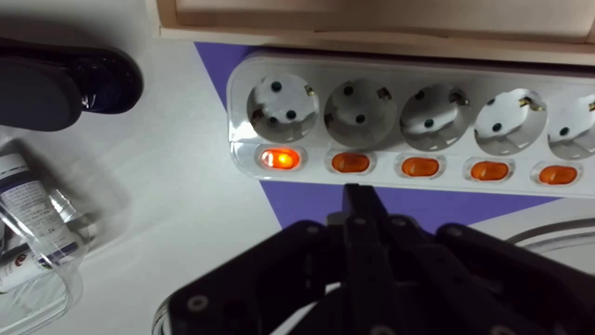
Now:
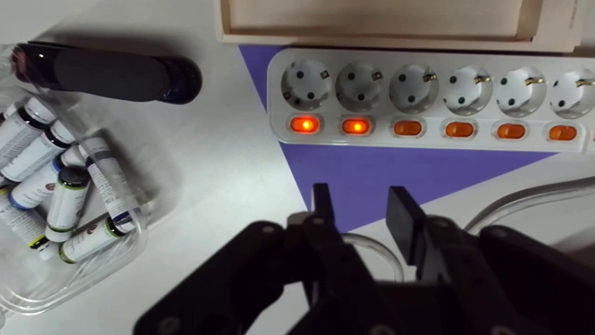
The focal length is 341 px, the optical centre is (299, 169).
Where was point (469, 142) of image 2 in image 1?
[499, 185]
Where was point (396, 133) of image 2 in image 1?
[404, 172]
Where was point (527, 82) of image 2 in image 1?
[591, 106]
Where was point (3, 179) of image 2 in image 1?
out of view
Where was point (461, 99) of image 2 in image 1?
[496, 126]
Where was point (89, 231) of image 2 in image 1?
[17, 263]
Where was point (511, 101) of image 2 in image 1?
[564, 131]
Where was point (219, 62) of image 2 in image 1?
[164, 56]
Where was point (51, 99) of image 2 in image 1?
out of view
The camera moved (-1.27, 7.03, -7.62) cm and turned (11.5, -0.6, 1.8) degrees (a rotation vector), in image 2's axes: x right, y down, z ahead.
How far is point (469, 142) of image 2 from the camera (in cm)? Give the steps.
Match in image 1: (499, 185)
Lens distortion: small
Without the rotation = (499, 185) rotated by (-11.5, 0.6, -1.8) degrees = (511, 249)
Parallax in y = 249 - 142 = 107 px
Pixels from centre = 249 - 169 = 80 px
Depth = (focal length * move down - pixels from centre * move ahead) / parallax = (341 * 7.03 - 80 * (-7.62)) / 107 = (2397.23 - (-609.6)) / 107 = 3006.83 / 107 = 28.1 cm
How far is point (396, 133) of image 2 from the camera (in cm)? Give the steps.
Match in image 1: (404, 172)
Lens distortion: small
Without the rotation = (404, 172) rotated by (-11.5, 0.6, -1.8) degrees = (411, 238)
Parallax in y = 238 - 133 = 105 px
Pixels from centre = 238 - 169 = 69 px
Depth = (focal length * move down - pixels from centre * move ahead) / parallax = (341 * 7.03 - 69 * (-7.62)) / 105 = (2397.23 - (-525.78)) / 105 = 2923.01 / 105 = 27.8 cm
